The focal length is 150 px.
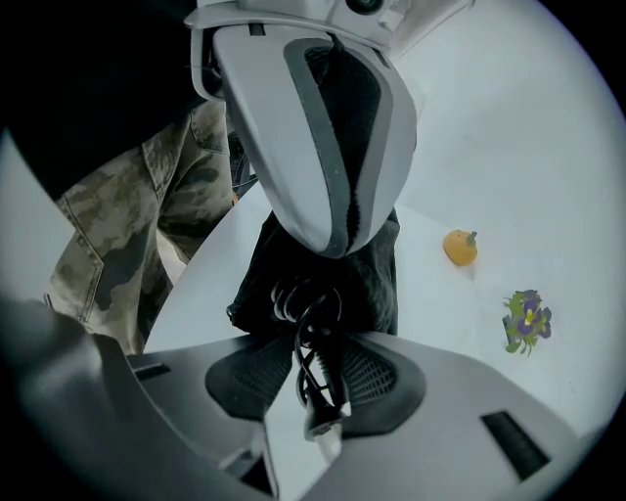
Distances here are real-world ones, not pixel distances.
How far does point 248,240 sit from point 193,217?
0.338 feet

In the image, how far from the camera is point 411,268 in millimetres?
259

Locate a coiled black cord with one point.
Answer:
[311, 323]

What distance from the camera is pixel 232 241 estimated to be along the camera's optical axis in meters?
0.214

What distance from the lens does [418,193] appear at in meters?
0.610

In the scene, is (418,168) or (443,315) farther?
(418,168)

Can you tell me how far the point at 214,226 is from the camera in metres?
0.235

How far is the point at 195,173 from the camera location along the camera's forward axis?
0.513 feet

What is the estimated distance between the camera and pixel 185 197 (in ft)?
0.547

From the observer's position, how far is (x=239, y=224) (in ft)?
0.773

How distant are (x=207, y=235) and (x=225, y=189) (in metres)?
0.089

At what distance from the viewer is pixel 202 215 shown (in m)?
0.207

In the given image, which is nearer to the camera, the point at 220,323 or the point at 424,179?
the point at 220,323

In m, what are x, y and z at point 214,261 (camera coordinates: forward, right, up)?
(0.187, -0.143, -0.014)

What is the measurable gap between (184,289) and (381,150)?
239 mm

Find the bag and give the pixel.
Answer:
[258, 283]

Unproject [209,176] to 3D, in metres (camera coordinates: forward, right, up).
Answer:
(0.177, -0.156, 0.112)

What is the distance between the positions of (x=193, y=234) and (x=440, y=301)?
0.473 meters

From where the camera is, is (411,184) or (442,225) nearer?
(442,225)
